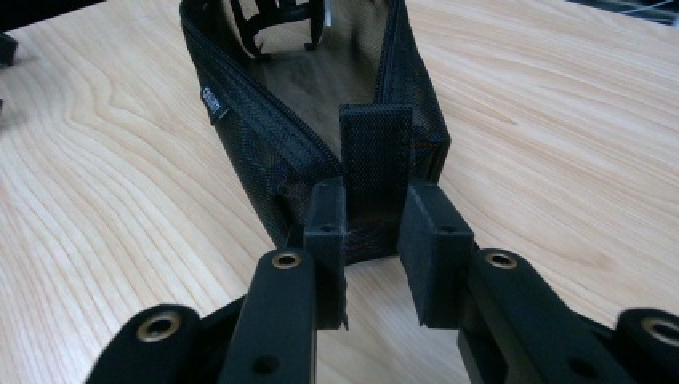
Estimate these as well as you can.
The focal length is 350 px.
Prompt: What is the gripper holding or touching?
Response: Its open fingers are on either side of the pouch's fabric tab, but they don't appear to be gripping it.

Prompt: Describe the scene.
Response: A two-fingered gripper reaches toward an open dark fabric pouch on a light wood-grain surface. A tab stands up at the near end of the pouch, between the gripper's fingers, and a dark object can be seen inside the pouch. Parts of other dark items show at the edges of the view.

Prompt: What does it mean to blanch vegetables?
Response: Briefly boil, then cool in ice water

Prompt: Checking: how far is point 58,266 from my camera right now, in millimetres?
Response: 159 millimetres

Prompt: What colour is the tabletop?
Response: Light beige wood tone

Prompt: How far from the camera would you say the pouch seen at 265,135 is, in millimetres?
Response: 109 millimetres

